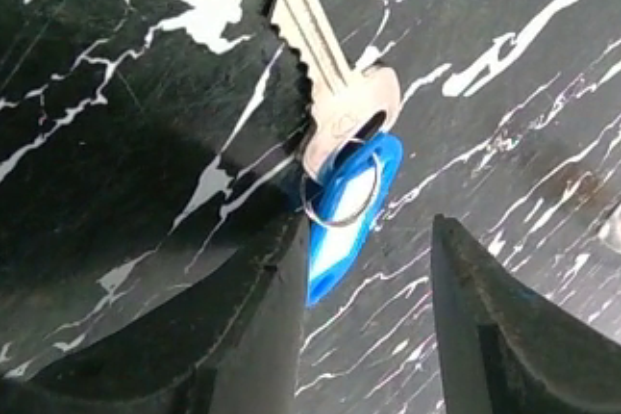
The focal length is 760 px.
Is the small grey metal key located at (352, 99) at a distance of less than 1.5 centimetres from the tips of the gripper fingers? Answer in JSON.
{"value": false}

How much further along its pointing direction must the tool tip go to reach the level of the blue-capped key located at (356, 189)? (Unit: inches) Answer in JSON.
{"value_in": 0.3}

